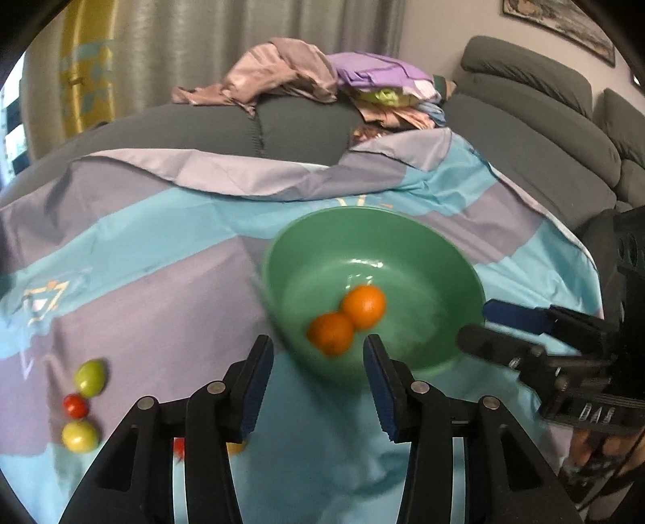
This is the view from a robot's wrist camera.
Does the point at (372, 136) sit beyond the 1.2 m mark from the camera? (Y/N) N.
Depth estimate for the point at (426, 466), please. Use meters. Depth: 0.042 m.
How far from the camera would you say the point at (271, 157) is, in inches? The depth is 19.4 in.
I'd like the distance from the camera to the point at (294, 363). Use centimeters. Somewhere near 18.8 cm.
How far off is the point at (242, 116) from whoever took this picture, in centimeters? I'd say 43.4 cm.
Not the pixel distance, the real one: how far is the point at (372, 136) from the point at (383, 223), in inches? Straight line: 14.0 in.
